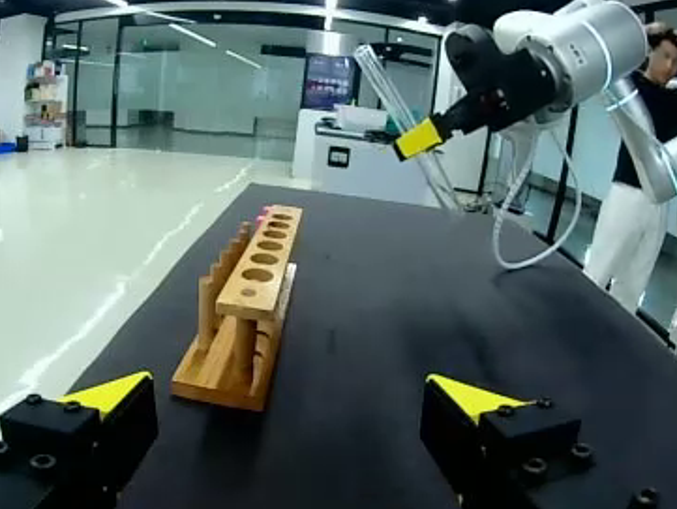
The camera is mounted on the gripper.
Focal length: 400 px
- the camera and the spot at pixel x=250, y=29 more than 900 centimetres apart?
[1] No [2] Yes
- [1] No
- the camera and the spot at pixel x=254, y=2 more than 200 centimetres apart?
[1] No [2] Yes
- [2] Yes
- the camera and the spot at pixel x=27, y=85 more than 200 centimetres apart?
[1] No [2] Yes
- [2] Yes
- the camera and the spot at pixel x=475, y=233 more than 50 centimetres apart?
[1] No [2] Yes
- [2] Yes
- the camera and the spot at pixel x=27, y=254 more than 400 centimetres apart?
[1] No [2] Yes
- [1] No
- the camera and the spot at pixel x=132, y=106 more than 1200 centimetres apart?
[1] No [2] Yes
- [1] No
